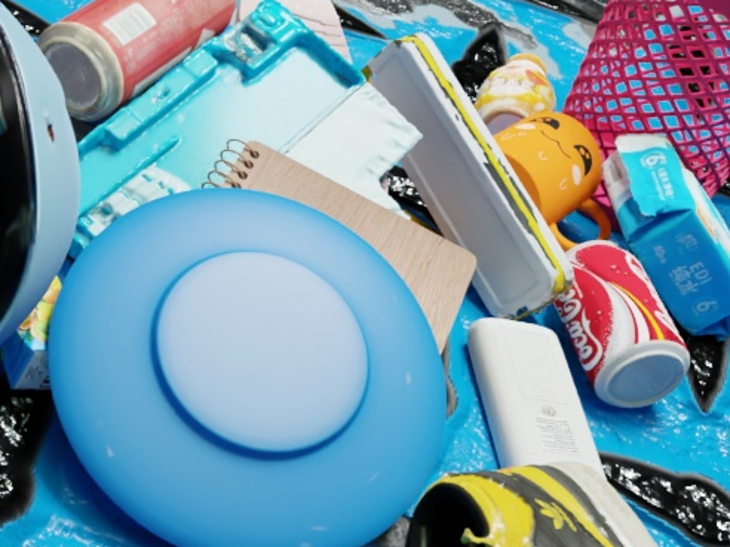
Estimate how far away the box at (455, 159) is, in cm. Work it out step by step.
Opposite edges: (384, 47), (542, 308)
Physical size across the view ≈ 20.9 cm
Size in the image = √((542 − 384)² + (308 − 47)²) = 305 px
Focal length ≈ 1360 px
Depth = focal length × physical size ÷ size in the image = 1360 × 20.9 ÷ 305 = 93.2 cm
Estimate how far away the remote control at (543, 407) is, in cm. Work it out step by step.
Opposite edges: (475, 321), (601, 477)
Physical size across the view ≈ 12.3 cm
Size in the image = √((601 − 475)² + (477 − 321)²) = 201 px
Depth = focal length × physical size ÷ size in the image = 1360 × 12.3 ÷ 201 = 83.2 cm
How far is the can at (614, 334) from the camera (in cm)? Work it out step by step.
Opposite edges: (575, 245), (654, 403)
Physical size across the view ≈ 11.7 cm
Size in the image = √((654 − 575)² + (403 − 245)²) = 177 px
Depth = focal length × physical size ÷ size in the image = 1360 × 11.7 ÷ 177 = 89.9 cm
